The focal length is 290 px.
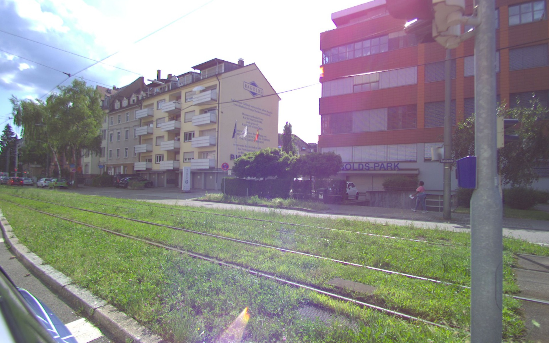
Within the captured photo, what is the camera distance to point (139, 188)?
1457 inches

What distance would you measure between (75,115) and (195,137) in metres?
16.9

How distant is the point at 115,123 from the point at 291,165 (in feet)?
153

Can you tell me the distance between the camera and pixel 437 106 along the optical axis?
3028 centimetres

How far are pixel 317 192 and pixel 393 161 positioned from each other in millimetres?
16078

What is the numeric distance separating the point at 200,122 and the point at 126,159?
22697 mm

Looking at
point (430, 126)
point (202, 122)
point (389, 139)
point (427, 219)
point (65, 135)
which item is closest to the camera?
point (427, 219)

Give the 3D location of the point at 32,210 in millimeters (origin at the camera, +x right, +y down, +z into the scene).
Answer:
(-10071, 1627, 12067)

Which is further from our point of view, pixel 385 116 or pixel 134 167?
pixel 134 167

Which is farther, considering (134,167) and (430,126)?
(134,167)

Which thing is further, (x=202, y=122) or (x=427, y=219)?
(x=202, y=122)

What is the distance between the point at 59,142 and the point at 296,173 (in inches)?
1577

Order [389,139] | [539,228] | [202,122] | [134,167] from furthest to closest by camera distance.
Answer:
[134,167], [202,122], [389,139], [539,228]

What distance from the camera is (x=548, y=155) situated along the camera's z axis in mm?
13441

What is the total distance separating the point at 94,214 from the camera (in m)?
10.8

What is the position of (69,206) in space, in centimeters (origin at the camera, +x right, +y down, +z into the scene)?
(-1010, 177, 1434)

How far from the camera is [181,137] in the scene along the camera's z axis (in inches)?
1628

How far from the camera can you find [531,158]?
45.4 feet

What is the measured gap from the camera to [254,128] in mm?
41229

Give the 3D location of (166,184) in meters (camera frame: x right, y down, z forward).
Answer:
(-15.80, 2.10, 43.46)

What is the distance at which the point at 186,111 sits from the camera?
4080 centimetres

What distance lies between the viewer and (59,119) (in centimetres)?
4068

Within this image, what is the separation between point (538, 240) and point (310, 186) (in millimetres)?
14002
